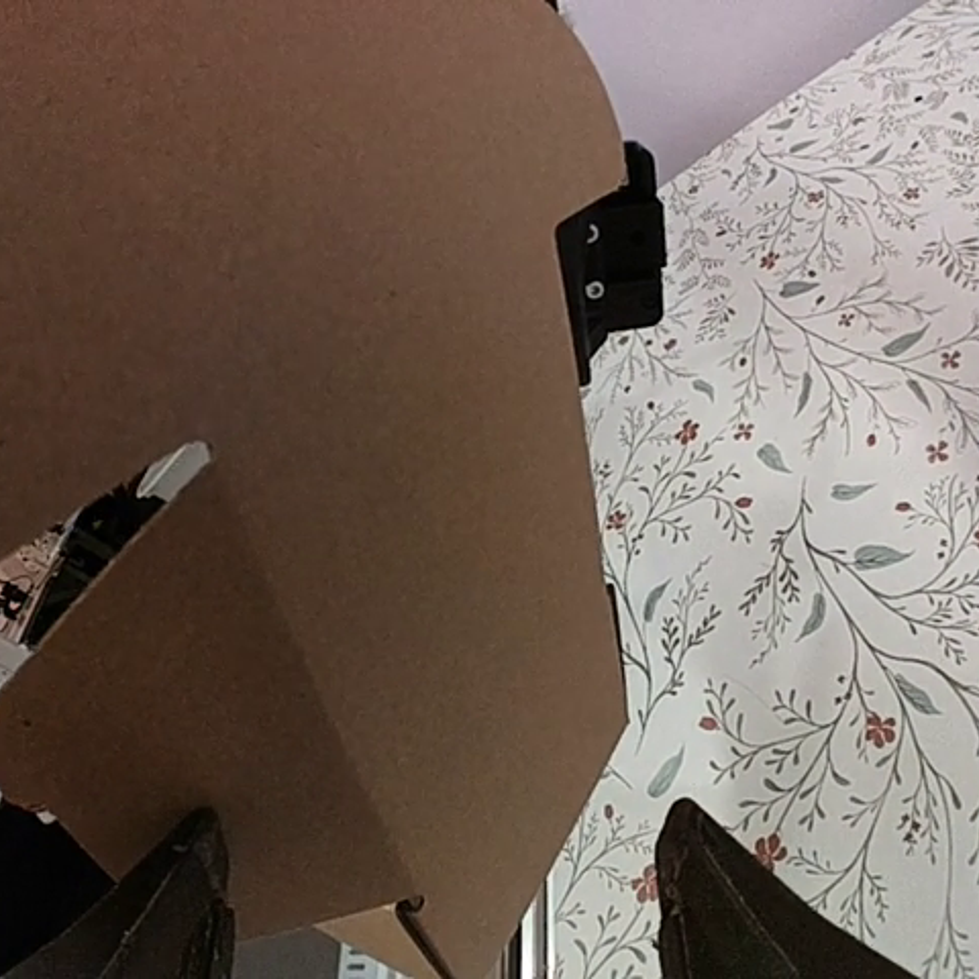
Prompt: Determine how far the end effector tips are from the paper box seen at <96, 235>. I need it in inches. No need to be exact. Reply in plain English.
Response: Distance is 4 in.

